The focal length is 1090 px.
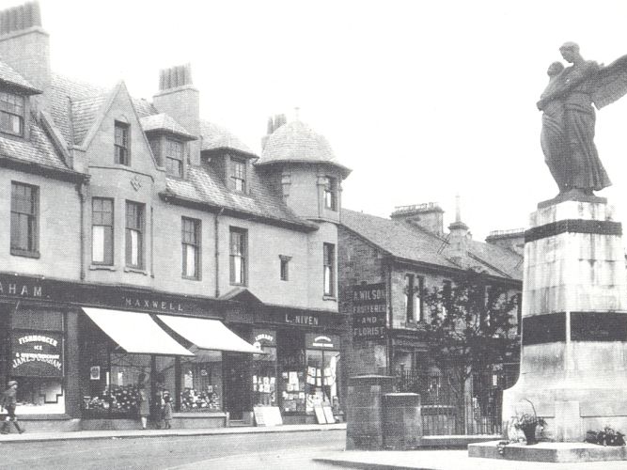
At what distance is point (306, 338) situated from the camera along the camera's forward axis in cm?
3416

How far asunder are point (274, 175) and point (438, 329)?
986cm

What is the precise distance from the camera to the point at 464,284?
28.5 m

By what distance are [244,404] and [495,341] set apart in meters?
8.75

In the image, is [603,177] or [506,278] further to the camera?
[506,278]

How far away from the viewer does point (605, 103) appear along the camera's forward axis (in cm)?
1581

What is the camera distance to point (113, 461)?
16.6 metres

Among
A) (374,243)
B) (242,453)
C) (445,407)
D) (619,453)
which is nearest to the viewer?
(619,453)

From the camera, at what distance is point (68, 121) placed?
1083 inches

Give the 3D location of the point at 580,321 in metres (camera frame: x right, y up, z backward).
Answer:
(3.72, -1.21, -15.22)

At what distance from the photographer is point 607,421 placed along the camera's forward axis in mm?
14955

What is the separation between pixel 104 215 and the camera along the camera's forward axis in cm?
2723

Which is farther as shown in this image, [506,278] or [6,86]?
[506,278]

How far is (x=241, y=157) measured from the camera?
108 feet

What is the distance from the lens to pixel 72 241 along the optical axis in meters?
26.3

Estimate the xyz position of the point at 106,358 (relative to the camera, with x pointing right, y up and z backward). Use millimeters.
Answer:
(-5121, -3061, -26888)

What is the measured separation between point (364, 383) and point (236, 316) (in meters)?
13.2

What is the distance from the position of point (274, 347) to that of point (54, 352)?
30.0ft

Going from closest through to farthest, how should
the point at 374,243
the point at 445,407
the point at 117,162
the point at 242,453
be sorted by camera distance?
the point at 242,453, the point at 445,407, the point at 117,162, the point at 374,243

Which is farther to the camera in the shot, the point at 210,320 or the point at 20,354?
the point at 210,320

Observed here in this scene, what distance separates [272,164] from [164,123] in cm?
598

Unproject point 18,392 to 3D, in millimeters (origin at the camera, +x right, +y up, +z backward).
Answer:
(-6652, -3548, -24451)

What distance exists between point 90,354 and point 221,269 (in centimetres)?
580
